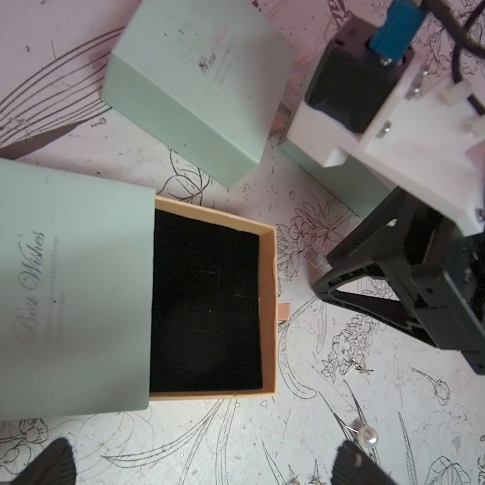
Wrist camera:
Question: Turned upside down by a half turn, would the image show the pale mint block located at (15, 310) in its left half?
[A] no
[B] yes
Answer: [A]

Question: To pan the camera from the larger mint-green block located at (200, 63) toward the pale mint block located at (15, 310), which way should it turn, left or right?
[A] left
[B] right
Answer: [A]

